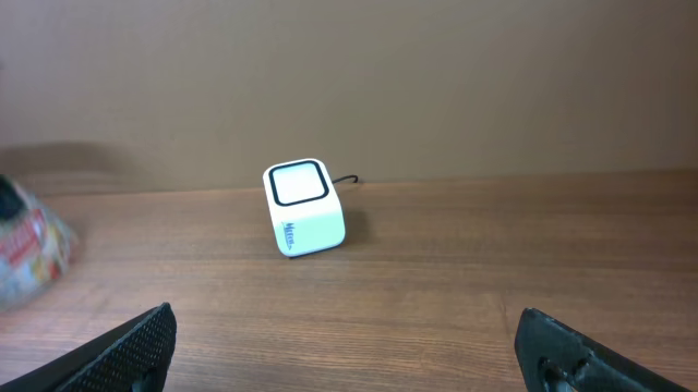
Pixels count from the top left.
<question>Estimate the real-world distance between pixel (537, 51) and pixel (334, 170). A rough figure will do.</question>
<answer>14 inches</answer>
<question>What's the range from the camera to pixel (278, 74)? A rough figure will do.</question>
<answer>23 inches</answer>
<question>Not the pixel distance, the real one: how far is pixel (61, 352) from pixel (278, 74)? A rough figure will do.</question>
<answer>18 inches</answer>
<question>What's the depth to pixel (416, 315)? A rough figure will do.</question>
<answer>13 inches</answer>
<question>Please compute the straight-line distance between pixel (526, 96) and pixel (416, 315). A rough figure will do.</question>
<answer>15 inches</answer>
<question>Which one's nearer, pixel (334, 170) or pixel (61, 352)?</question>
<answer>pixel (61, 352)</answer>
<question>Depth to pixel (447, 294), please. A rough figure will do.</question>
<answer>14 inches</answer>
